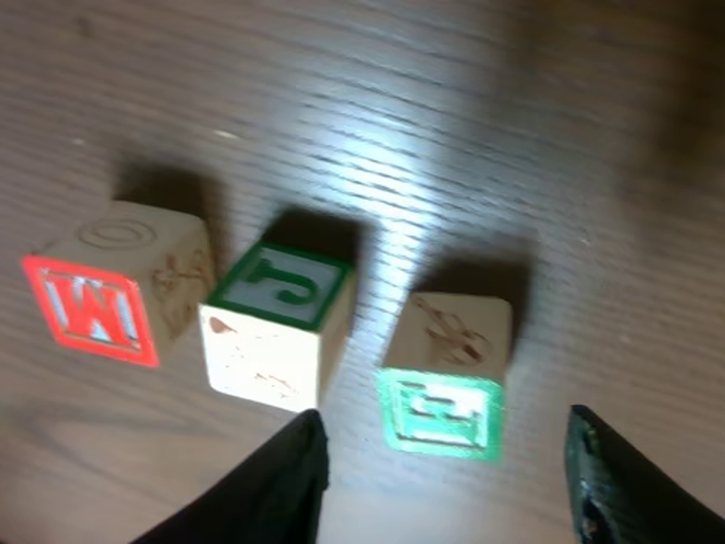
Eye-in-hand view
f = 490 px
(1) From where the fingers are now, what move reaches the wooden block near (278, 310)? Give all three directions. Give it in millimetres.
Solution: 38 mm left, 14 mm up, 30 mm forward
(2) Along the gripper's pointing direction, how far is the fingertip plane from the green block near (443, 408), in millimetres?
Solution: 21 mm
